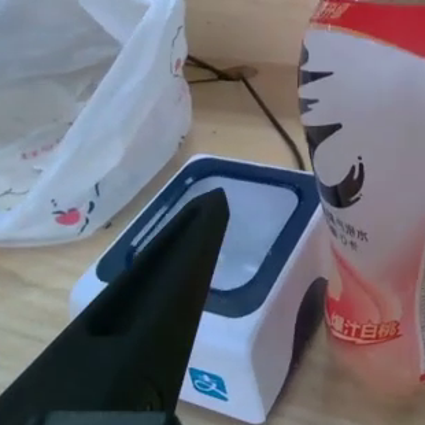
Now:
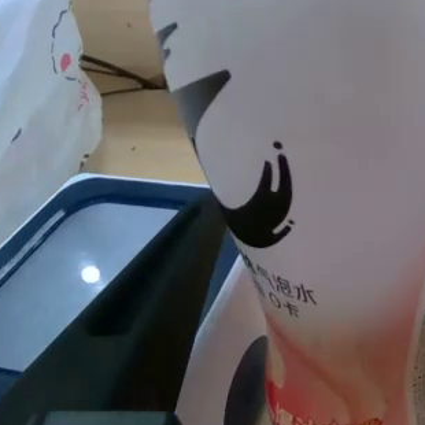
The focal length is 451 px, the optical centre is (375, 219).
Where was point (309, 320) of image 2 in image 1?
[361, 252]
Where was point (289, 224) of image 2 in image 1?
[359, 196]
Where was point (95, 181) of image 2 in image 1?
[209, 160]
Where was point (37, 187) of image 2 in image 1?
[151, 160]
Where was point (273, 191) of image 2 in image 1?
[354, 179]
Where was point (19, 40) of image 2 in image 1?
[152, 50]
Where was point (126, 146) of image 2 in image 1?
[208, 129]
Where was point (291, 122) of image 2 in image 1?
[367, 148]
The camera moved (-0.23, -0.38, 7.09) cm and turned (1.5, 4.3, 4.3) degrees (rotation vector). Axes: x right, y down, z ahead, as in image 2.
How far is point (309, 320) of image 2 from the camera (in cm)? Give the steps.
Match in image 1: (361, 252)
Lens distortion: small
Corrected for the turn = (361, 252) rotated by (-1.5, -4.3, -4.3) degrees = (330, 266)
Parallax in y = 266 - 320 = -54 px
Pixels from centre = 266 - 219 = 47 px
Depth = (focal length * move down - pixels from centre * move ahead) / parallax = (451 * (-0.38) - 47 * 7.09) / (-54) = (-171.38 - 333.23) / (-54) = -504.61 / (-54) = 9.3 cm
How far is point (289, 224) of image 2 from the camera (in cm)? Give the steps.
Match in image 1: (359, 196)
Lens distortion: small
Corrected for the turn = (359, 196) rotated by (-1.5, -4.3, -4.3) degrees = (324, 210)
Parallax in x = 324 - 289 = 35 px
Pixels from centre = 324 - 375 = -51 px
Depth = (focal length * move right - pixels from centre * move ahead) / parallax = (451 * (-0.23) - (-51) * 7.09) / 35 = (-103.73 - (-361.59)) / 35 = 257.86 / 35 = 7.4 cm
